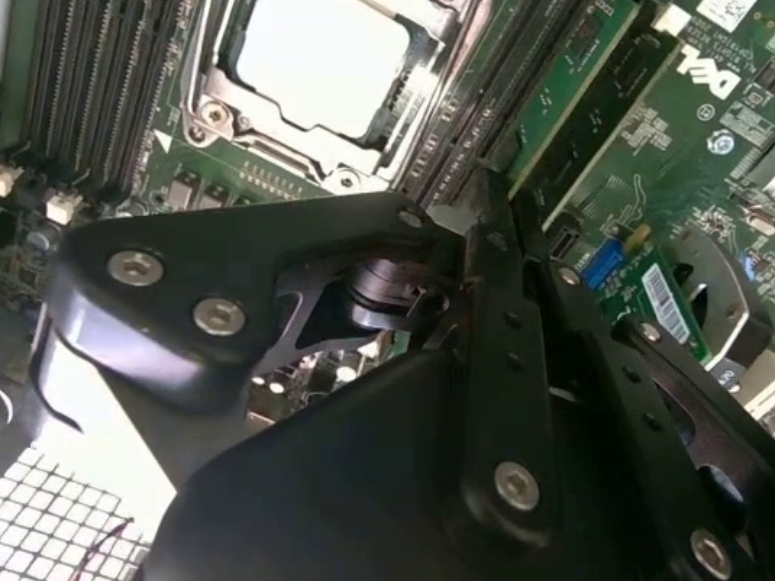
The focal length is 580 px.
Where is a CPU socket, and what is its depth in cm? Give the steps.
Pixel: (348, 21)
Edges: (201, 8), (457, 72)
Apparent span = sqrt((457 - 201)^2 + (72 - 8)^2) = 264 px
Actual span ≈ 7.7 cm
Depth = focal length * actual span / apparent span = 580 * 7.7 / 264 = 16.9 cm
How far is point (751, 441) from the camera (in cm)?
10.0
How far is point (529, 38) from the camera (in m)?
0.17
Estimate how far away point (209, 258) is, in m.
0.08
